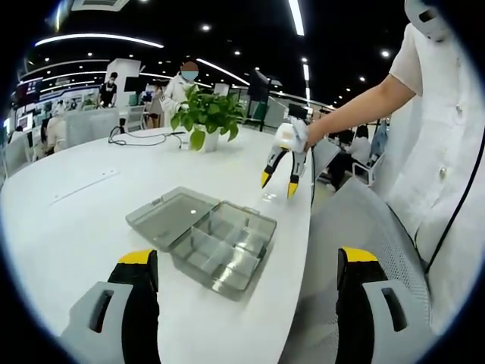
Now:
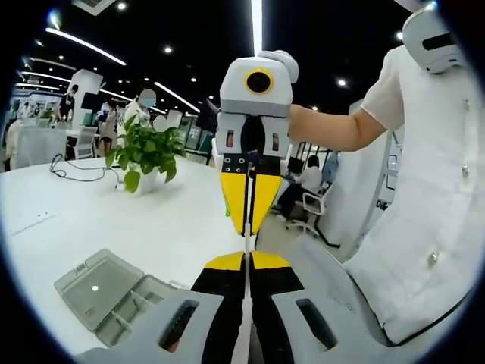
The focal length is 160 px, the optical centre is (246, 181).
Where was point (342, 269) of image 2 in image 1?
[382, 200]
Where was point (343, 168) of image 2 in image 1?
[392, 141]
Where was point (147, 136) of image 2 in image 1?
[209, 100]
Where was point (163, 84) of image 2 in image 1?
[205, 60]
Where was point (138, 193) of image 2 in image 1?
[203, 151]
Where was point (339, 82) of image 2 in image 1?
[382, 52]
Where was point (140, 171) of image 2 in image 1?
[205, 131]
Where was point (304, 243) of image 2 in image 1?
[353, 183]
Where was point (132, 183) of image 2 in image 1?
[198, 141]
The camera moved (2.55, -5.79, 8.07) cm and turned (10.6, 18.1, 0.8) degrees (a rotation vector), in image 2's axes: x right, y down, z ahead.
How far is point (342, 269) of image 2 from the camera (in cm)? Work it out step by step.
Match in image 1: (382, 200)
Lens distortion: too large to triangulate
Depth ≈ 18.5 cm
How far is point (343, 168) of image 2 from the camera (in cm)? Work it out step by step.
Match in image 1: (392, 141)
Lens distortion: too large to triangulate
Depth ≈ 227.5 cm
